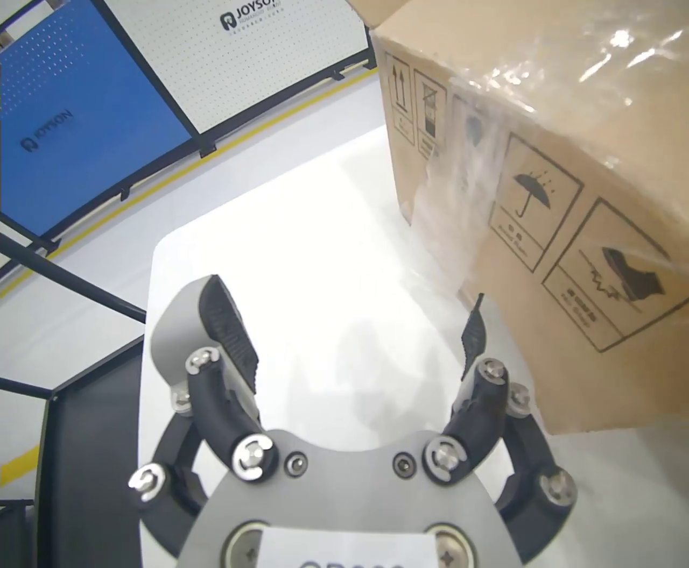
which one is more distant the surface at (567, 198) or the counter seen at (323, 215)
counter seen at (323, 215)
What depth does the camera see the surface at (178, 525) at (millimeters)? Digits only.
53
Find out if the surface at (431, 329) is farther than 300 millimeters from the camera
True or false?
false
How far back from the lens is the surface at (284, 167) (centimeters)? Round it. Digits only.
152
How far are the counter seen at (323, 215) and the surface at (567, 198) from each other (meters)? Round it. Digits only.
0.27
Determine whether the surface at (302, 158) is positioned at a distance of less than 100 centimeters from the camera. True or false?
false
